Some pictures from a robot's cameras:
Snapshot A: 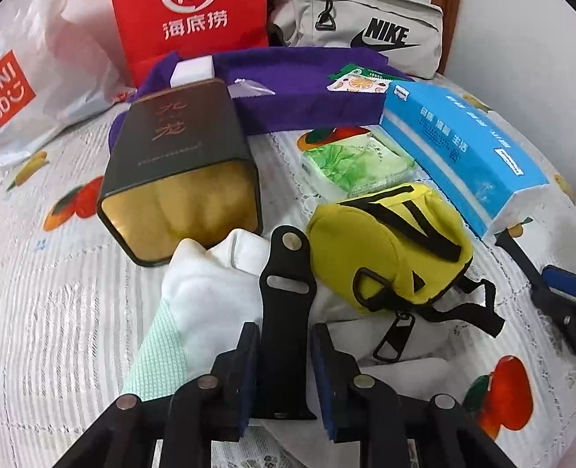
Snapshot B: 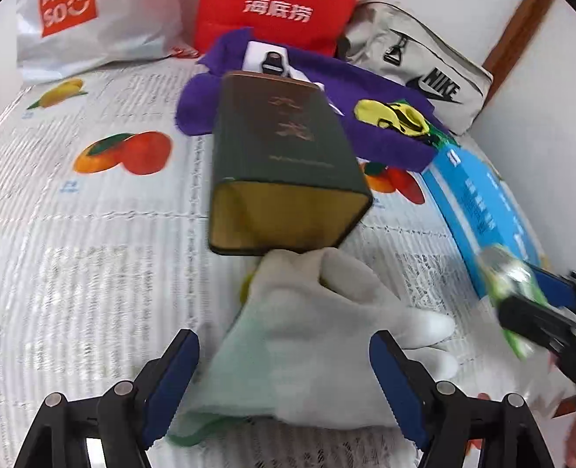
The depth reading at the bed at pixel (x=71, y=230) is 12.5 centimetres.
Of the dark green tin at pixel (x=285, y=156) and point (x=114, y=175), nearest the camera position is the dark green tin at pixel (x=285, y=156).
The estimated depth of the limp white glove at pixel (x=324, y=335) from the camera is 12.3 centimetres.
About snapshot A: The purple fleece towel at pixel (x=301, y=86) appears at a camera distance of 30.2 centimetres.
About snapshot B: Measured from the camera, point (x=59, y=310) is 9.8 centimetres away.
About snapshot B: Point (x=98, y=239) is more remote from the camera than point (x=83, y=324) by 2.9 centimetres.
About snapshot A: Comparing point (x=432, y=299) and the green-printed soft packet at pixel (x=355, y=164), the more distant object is the green-printed soft packet at pixel (x=355, y=164).
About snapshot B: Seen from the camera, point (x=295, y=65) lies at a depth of 34.0 centimetres.
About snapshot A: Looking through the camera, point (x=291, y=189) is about 18.8 centimetres away.
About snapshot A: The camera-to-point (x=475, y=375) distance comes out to 10.6 centimetres.
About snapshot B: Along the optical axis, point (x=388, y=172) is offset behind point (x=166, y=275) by 12.5 centimetres.
